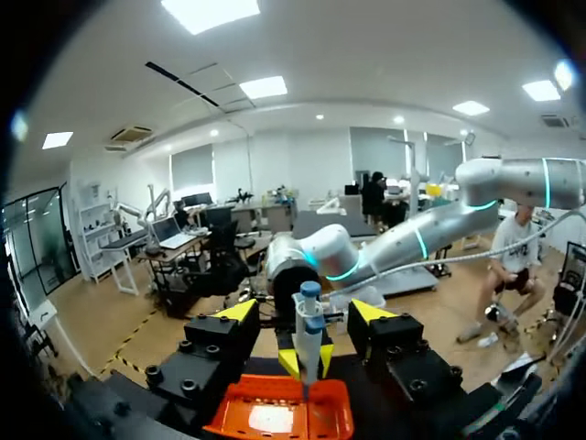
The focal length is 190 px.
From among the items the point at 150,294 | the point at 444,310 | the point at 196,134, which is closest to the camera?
the point at 444,310

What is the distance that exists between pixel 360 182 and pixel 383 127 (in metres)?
1.68

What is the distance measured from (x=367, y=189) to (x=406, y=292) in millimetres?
2934

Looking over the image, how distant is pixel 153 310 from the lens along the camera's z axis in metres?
1.66

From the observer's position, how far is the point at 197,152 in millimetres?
4660

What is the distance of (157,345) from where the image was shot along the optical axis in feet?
3.82

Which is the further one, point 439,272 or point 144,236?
point 144,236

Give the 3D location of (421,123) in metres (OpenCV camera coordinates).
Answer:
(2.791, -2.473, 3.414)

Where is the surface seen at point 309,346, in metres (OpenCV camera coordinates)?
(0.008, 0.115, 0.166)

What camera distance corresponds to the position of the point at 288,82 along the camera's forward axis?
2165 mm

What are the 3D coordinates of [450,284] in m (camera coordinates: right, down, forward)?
(1.768, 0.663, 1.761)

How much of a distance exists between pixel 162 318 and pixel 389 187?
16.952 ft

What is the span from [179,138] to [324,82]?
130.17 inches

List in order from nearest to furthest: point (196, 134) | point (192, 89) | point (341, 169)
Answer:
1. point (192, 89)
2. point (196, 134)
3. point (341, 169)

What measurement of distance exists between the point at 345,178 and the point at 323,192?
68.7cm

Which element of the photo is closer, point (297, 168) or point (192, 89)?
point (192, 89)

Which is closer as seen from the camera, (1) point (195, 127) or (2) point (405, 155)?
(1) point (195, 127)

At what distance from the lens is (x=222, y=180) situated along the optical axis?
4842 millimetres

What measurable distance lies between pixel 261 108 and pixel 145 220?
259.1 cm

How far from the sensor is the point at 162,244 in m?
1.57

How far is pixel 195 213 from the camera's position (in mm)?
4333

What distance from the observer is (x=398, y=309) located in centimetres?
159.2

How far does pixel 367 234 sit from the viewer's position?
1488 millimetres
